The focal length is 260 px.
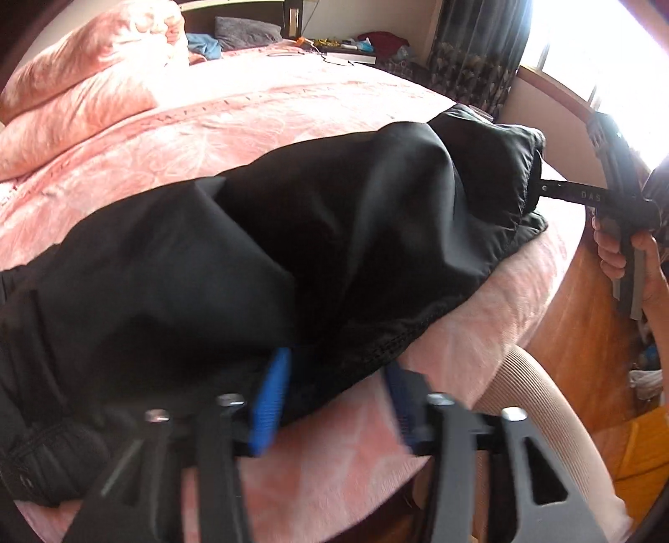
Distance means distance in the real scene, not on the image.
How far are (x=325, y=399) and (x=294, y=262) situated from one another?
67mm

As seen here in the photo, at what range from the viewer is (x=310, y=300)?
11.9cm

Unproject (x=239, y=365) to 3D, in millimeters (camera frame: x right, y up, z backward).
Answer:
(-43, -38, -108)

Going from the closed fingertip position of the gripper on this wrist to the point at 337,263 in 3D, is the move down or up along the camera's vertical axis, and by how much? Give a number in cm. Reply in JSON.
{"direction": "up", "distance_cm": 4.3}

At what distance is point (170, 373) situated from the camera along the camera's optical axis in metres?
0.098

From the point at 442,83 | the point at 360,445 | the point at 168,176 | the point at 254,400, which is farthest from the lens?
the point at 442,83

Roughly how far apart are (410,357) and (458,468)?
104mm

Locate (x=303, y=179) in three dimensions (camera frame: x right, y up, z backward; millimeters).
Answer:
(-14, 48, -110)

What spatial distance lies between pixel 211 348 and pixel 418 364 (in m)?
0.115

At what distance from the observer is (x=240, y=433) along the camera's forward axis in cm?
6.1

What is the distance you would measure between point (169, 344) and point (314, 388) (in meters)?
0.071

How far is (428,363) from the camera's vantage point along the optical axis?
0.478 feet

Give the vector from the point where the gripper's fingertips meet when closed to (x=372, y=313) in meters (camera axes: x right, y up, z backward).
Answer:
(0.018, 0.021, 0.016)

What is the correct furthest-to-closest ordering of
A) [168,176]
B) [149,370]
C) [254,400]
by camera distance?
[168,176]
[149,370]
[254,400]

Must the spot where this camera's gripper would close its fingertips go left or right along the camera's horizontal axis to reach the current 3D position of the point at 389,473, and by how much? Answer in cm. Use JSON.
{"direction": "right", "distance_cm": 3.0}

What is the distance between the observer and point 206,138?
0.274m

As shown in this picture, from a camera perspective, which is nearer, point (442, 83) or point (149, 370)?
point (149, 370)

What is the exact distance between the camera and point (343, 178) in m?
0.105

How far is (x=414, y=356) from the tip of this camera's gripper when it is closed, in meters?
0.053

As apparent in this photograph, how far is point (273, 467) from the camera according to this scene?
0.104 metres

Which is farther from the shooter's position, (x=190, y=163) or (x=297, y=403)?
(x=190, y=163)

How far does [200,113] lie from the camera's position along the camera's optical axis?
0.330 metres

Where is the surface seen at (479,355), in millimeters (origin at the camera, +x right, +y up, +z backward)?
(100, -49, -151)

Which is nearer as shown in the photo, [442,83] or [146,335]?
[146,335]

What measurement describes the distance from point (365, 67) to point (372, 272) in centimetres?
106.4

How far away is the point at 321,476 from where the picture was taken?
4.10 inches

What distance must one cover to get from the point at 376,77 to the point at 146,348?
913 millimetres
